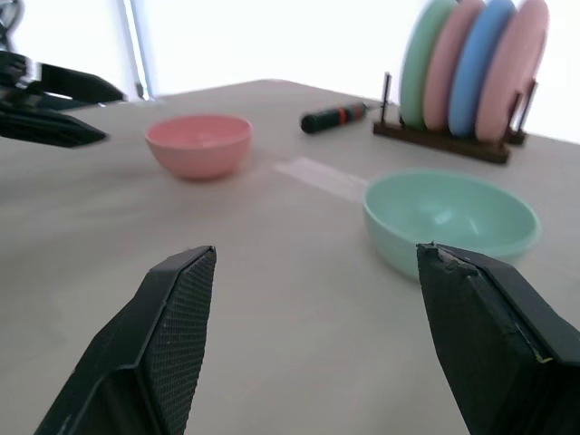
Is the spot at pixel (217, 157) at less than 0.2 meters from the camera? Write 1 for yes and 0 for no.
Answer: 0
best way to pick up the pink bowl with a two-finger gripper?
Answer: Pinch the rim gently, one finger inside
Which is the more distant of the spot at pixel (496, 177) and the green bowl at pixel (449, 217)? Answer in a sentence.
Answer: In terms of distance to the camera, between the spot at pixel (496, 177) and the green bowl at pixel (449, 217) the larger belongs to the spot at pixel (496, 177).
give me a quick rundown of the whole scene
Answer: A pale tabletop holds a pink bowl on the left and a mint-green bowl on the right, with a dark cylindrical object lying behind them. At the back right, a rack holds green, pink and blue plates upright. Black gripper fingers are in the foreground, and another dark gripper reaches in from the left.
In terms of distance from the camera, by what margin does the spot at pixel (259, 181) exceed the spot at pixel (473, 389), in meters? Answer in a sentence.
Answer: Seen from the camera, the spot at pixel (259, 181) lies further off than the spot at pixel (473, 389) by about 0.37 meters.
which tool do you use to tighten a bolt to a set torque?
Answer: A torque wrench
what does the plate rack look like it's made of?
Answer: Dark brown wood, by the look
